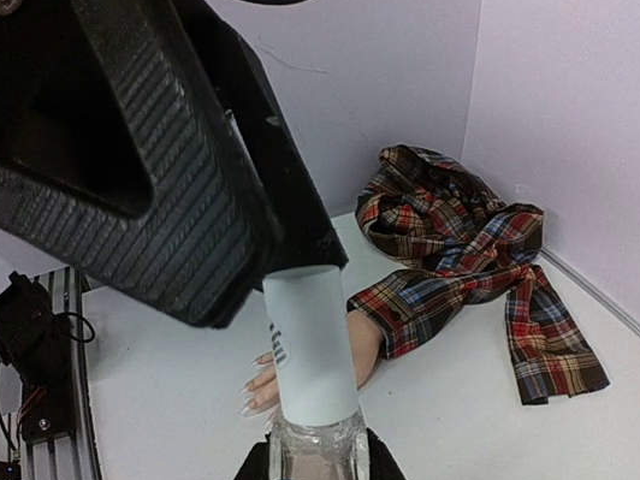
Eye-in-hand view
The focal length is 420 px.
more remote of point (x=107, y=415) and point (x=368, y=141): point (x=368, y=141)
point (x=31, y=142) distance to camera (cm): 5.2
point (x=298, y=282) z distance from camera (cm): 7.6
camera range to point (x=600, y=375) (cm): 42.2
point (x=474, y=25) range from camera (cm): 66.6
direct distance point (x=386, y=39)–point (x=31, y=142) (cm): 65.4
